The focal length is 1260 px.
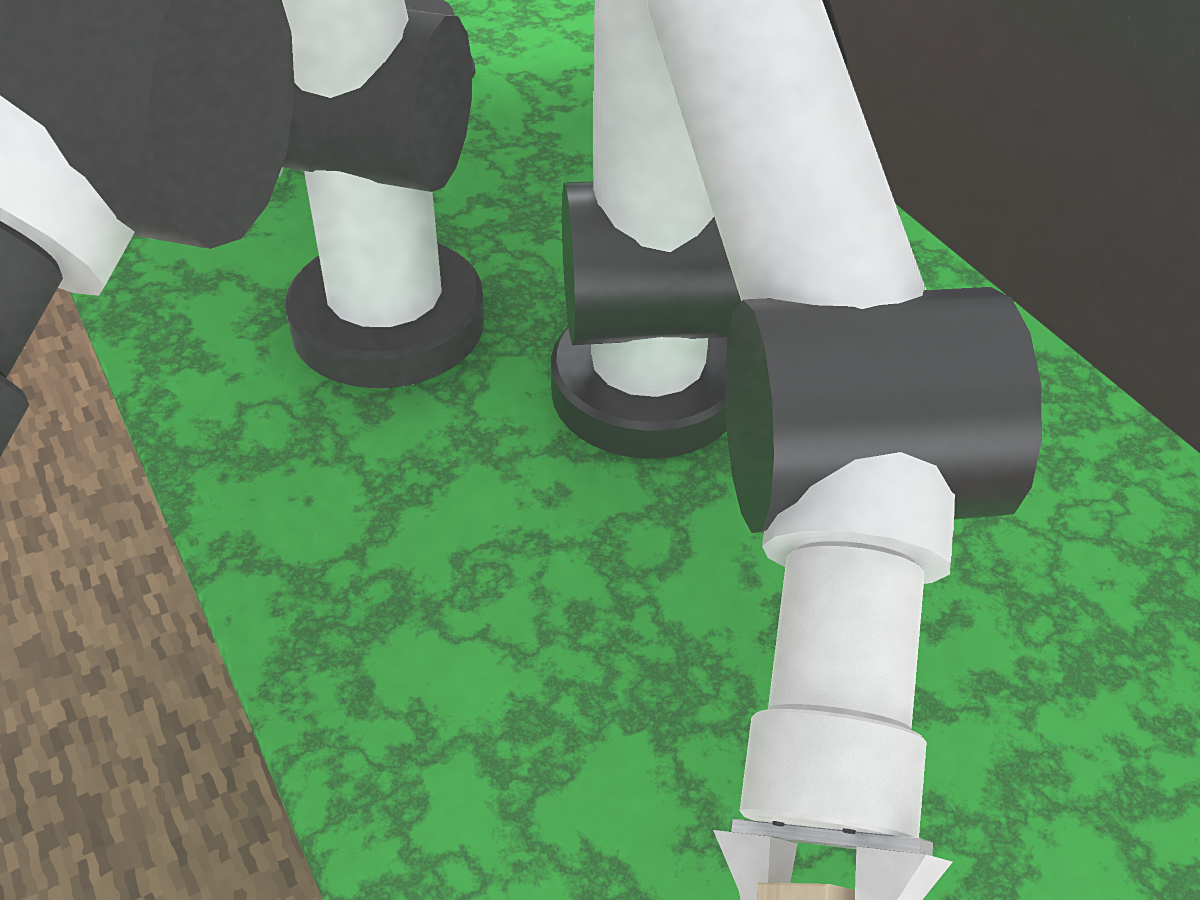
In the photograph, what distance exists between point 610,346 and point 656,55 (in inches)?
8.23

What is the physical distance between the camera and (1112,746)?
27.80 inches

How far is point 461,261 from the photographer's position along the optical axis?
0.948 metres

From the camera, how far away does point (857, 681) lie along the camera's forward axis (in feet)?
1.617

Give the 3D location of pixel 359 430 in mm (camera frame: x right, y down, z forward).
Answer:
(-167, -14, 870)

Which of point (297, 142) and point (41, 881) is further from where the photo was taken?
point (41, 881)

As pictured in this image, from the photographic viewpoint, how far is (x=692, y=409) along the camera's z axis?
84.0 cm

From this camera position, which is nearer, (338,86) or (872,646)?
(872,646)

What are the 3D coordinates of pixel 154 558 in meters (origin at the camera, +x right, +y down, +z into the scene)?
(-0.686, 0.167, 1.934)

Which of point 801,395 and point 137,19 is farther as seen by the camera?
point 801,395

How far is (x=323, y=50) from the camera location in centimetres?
72.3

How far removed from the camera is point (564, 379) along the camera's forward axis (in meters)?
0.859

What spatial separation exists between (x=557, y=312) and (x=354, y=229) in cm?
18.8

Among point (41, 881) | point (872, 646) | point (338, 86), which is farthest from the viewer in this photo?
point (41, 881)

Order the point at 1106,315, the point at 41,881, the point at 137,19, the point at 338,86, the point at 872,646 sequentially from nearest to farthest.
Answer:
the point at 137,19 < the point at 872,646 < the point at 338,86 < the point at 1106,315 < the point at 41,881

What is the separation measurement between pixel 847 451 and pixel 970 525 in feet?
1.123

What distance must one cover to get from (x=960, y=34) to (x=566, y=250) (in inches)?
27.03

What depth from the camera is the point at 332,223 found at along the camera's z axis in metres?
0.836

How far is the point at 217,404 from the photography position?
0.886 m

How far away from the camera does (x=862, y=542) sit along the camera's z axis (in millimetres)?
514

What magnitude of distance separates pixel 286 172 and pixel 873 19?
70.3 centimetres

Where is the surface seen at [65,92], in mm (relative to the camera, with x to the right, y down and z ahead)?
(-178, -119, 419)

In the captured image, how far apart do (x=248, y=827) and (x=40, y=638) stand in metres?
0.463
